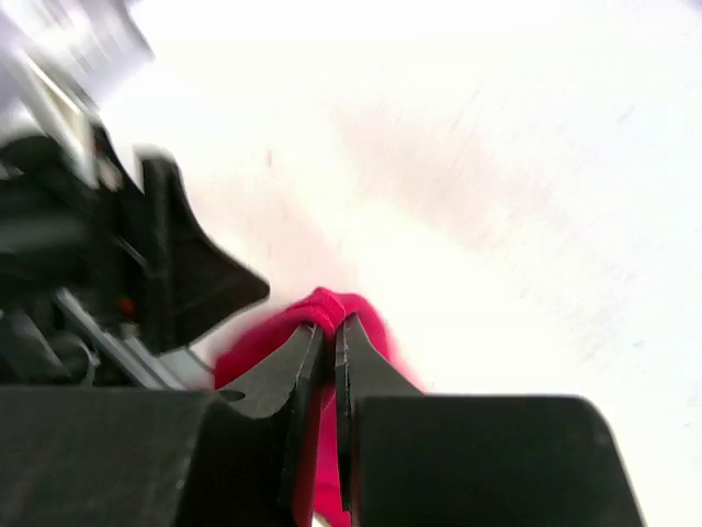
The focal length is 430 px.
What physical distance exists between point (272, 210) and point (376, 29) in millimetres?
250

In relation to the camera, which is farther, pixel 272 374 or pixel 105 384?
pixel 105 384

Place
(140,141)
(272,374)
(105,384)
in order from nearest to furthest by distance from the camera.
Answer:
(272,374)
(105,384)
(140,141)

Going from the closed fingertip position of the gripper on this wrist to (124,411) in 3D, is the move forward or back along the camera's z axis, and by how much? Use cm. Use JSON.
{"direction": "back", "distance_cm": 11.7}

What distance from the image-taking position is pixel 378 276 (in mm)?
475

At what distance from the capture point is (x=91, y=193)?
194mm

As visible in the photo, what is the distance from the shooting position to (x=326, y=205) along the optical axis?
484mm

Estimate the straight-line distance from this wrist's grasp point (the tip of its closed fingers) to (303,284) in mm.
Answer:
329

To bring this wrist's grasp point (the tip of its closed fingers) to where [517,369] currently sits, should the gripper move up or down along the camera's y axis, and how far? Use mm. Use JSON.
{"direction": "down", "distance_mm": 91}

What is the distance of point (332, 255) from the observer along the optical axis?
478 mm

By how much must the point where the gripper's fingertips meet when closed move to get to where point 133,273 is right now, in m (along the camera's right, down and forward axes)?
(-0.107, -0.015, 0.072)

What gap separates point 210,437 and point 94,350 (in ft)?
1.653

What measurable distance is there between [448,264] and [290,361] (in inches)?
15.83

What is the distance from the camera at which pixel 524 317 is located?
469 millimetres

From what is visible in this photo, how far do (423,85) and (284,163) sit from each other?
186 millimetres

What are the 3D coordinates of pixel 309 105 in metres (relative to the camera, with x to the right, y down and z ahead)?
(-0.048, -0.190, 0.497)

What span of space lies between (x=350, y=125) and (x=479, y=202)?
0.172 m

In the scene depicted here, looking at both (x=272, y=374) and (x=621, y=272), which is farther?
(x=621, y=272)

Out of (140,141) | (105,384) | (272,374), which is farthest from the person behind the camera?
(140,141)

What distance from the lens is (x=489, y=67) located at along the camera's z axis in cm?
50.1

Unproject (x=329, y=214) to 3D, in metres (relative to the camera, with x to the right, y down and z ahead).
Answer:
(-0.024, -0.062, 0.483)

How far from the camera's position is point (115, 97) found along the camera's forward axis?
0.500 metres

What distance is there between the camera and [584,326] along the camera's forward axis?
468 millimetres

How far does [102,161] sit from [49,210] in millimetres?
40

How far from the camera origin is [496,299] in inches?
18.58

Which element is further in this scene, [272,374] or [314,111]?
[314,111]

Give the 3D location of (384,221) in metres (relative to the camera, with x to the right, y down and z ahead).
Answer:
(0.037, -0.055, 0.482)
